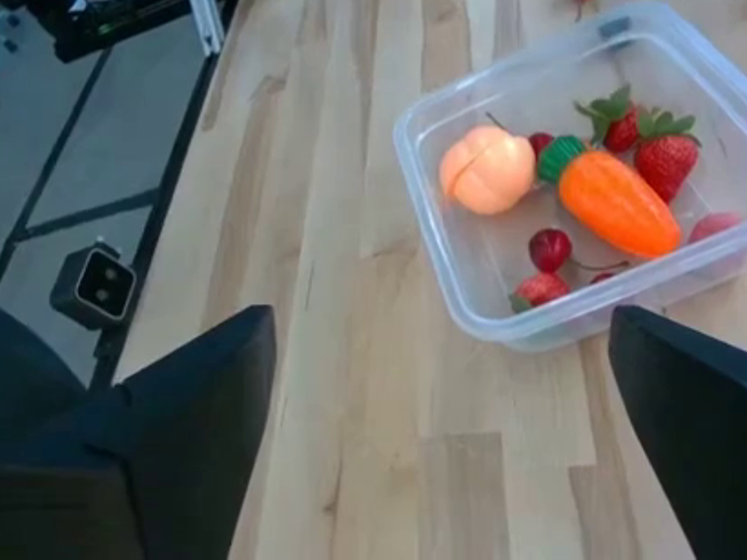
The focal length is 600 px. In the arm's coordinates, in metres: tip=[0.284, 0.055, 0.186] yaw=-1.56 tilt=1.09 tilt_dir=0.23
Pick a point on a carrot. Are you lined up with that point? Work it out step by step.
Carrot: at (611, 197)
Where the gripper would land if lowered vertically: (608, 546)
Gap right in the picture ≈ 0.039 m
Gap up in the picture ≈ 0.151 m
Picture right, in the arm's axes = (cos(yaw), sin(yaw)) = (cos(-1.56), sin(-1.56)) = (0.011, -1.000)
Picture up, in the arm's axes = (-sin(yaw), cos(yaw)) = (1.000, 0.011)
Move = gap right * picture right + gap up * picture up = 0.039 * (0.011, -1.000) + 0.151 * (1.000, 0.011) = (0.151, -0.037) m
Goal = tip + move = (0.284, 0.055) + (0.151, -0.037) = (0.435, 0.018) m
Length of the move = sqrt(0.151^2 + (-0.037)^2) = 0.155 m
Lined up (within 0.02 m)? 0.155 >= 0.02, so no
